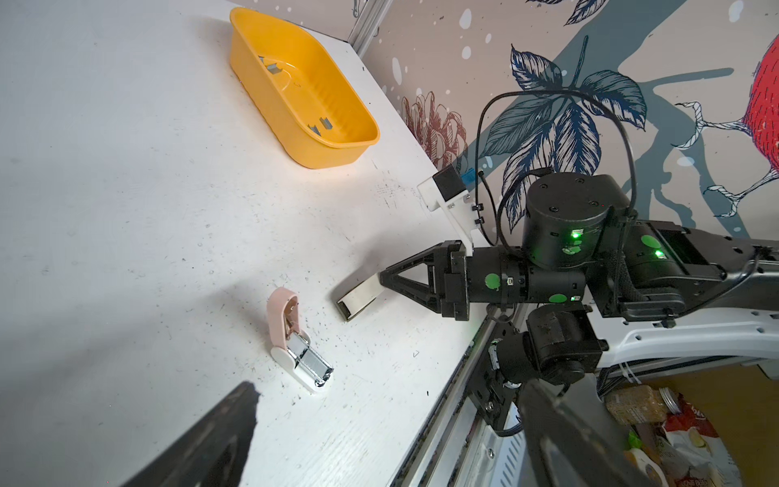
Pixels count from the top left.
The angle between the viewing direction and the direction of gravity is 50 degrees.
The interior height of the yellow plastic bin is 2.5 in.
